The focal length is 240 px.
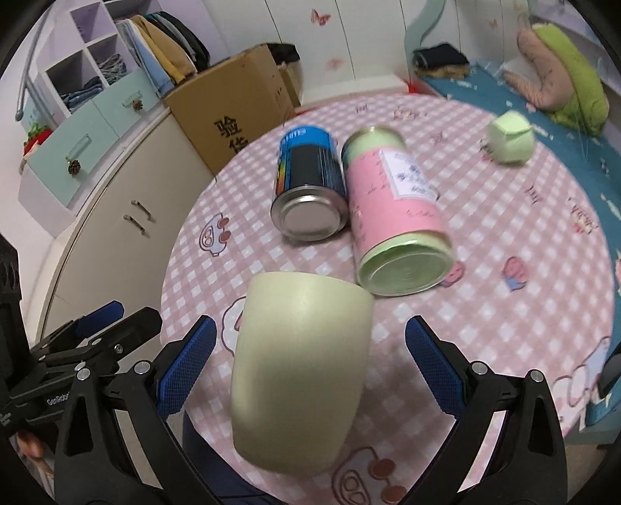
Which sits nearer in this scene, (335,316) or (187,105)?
(335,316)

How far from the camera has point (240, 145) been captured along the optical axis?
0.99 metres

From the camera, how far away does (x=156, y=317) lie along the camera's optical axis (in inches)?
4.81

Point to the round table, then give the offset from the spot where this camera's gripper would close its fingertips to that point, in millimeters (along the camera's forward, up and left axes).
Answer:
(505, 241), offset (32, 44, -173)

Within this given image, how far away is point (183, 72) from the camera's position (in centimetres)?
80.8

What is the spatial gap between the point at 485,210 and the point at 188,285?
1.059ft

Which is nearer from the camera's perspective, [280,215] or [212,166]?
[280,215]

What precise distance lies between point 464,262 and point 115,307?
1.044 ft

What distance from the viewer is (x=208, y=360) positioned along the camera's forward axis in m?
0.18

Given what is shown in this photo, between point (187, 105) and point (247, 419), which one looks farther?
point (187, 105)

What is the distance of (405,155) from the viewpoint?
0.16 m

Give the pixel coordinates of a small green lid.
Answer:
(510, 136)

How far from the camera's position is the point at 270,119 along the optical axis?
34.93 inches

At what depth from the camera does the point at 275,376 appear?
0.296ft

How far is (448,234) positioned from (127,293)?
82.4cm

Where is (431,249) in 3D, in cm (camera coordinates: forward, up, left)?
(12.3, 0.0, -6.8)

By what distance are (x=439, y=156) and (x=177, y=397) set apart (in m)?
0.32

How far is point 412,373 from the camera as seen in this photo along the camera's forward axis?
137 millimetres

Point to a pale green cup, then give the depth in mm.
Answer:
(299,369), 91 mm

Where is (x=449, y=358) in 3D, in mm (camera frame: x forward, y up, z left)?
(72, -41, -52)
